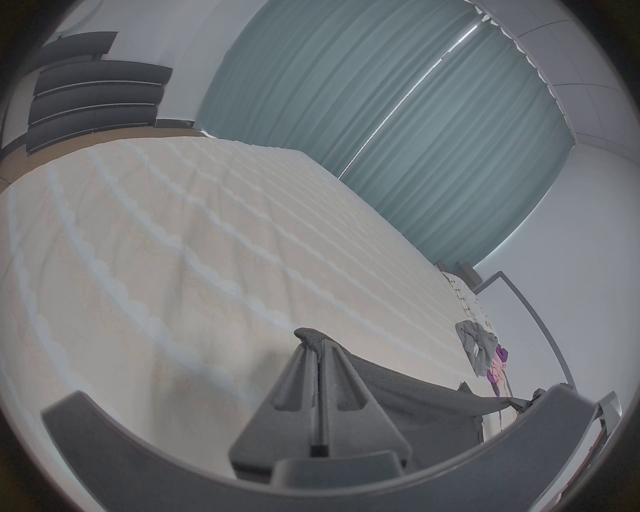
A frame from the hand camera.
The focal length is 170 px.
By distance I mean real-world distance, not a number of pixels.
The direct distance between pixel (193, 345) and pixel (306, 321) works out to 122 mm.
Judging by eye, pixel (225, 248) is 194 mm from the camera.
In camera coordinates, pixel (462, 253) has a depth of 1507 mm.
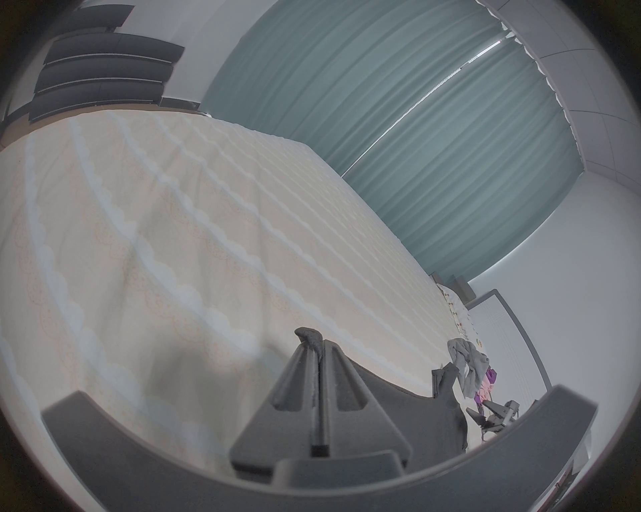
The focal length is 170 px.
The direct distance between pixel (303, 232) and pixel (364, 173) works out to 1230 mm.
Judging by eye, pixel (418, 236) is 1442 mm from the camera.
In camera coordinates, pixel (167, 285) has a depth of 106 mm.
